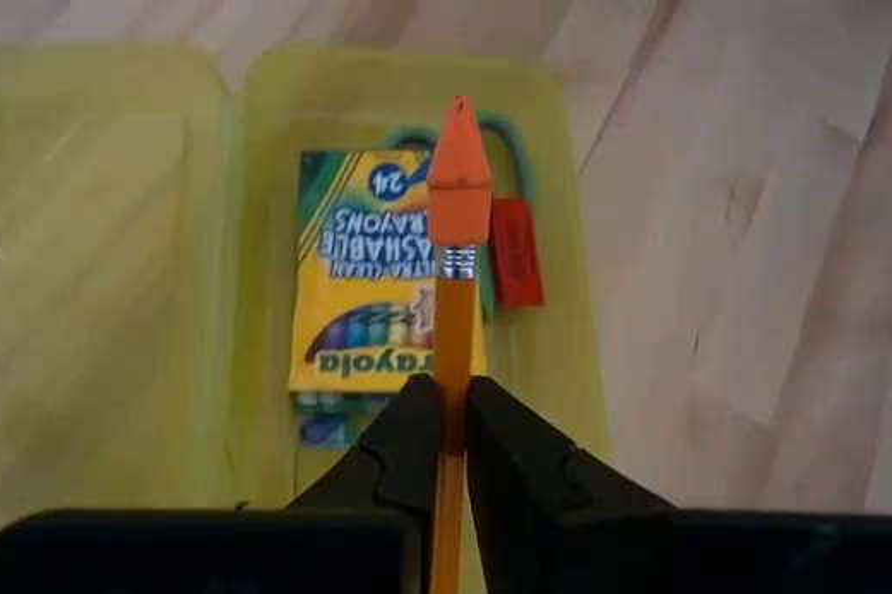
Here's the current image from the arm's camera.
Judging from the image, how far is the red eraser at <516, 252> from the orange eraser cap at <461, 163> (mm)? 147 millimeters.
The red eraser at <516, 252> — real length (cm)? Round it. 5 centimeters.
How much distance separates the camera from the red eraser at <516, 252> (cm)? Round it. 23 centimeters.
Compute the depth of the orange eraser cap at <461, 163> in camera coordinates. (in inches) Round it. 4 inches.
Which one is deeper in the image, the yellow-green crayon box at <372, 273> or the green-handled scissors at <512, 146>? The green-handled scissors.
